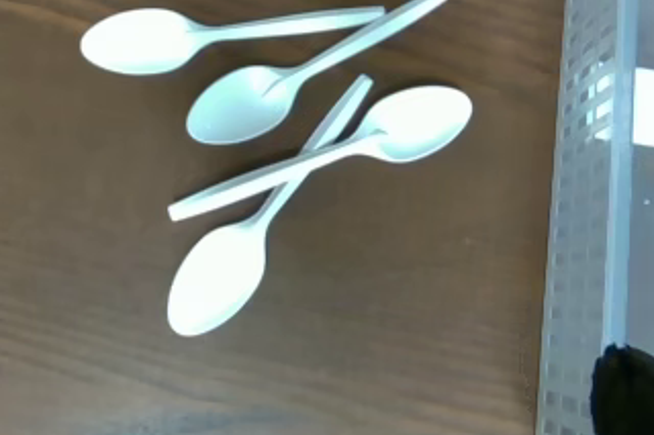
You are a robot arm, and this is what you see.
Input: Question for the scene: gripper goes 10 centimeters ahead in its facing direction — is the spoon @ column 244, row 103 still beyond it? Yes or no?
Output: yes
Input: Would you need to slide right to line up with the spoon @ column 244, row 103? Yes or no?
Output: no
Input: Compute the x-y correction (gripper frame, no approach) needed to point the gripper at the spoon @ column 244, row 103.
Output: left: 1.5 centimeters / down: 6.2 centimeters
